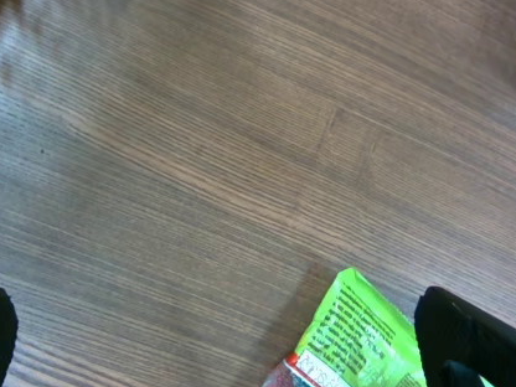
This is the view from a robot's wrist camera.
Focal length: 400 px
how much up/down does the arm need to go, in the end effector's frame, to face the green packet straight on
(in centimetres) Format: JSON Count up as positive.
Answer: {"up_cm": -14.2}
how far do I still have to push forward to be even with the green packet
(in centimetres) Format: JSON
Answer: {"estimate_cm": 10.3}
Is the green packet to your left, gripper-wise? Format: JSON
Answer: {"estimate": false}
